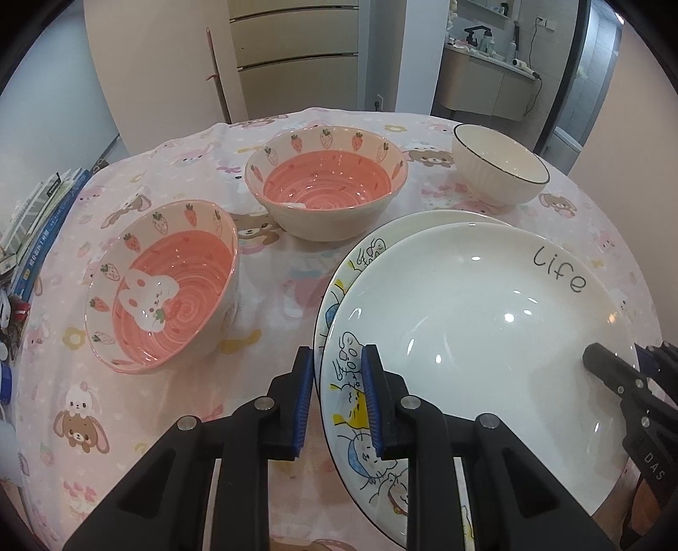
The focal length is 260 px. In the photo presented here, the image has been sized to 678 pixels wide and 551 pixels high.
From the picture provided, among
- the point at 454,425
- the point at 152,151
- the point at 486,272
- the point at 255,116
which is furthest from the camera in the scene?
the point at 255,116

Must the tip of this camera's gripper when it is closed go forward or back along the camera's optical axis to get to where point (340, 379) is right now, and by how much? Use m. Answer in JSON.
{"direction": "back", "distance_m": 0.018}

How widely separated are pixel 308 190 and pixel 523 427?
0.257 m

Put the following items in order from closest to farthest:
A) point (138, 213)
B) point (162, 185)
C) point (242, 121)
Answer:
point (138, 213), point (162, 185), point (242, 121)

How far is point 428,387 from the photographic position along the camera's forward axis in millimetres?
134

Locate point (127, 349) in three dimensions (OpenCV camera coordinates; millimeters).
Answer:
(-138, 41, 126)

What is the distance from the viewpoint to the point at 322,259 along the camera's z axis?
0.198 meters

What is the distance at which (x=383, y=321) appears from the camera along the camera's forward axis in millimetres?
142

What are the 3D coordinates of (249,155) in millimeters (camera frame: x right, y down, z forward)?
(-113, -166, 288)

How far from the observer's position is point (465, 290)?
161 mm

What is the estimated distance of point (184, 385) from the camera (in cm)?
14.7

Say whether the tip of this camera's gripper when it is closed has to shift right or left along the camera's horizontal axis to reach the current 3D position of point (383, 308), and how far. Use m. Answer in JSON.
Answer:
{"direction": "right", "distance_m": 0.025}

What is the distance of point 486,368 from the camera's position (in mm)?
142

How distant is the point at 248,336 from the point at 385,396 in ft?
0.374

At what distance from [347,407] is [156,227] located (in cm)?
17.9

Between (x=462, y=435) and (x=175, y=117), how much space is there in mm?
1817

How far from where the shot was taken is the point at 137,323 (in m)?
0.151

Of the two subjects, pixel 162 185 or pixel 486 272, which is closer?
pixel 486 272

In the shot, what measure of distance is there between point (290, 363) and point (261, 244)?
103 millimetres

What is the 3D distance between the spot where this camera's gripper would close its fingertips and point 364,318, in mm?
23

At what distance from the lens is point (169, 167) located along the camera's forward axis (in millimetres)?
288

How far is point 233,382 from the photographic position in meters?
0.149

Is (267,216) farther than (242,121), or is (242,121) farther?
(242,121)

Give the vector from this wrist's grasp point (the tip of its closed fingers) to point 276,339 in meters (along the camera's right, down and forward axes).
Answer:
(-0.040, 0.000, 0.035)

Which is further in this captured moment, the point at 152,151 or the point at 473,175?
the point at 152,151

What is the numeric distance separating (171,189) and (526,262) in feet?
1.240

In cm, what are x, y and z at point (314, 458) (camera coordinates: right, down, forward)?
(-1.4, 10.0, 12.8)
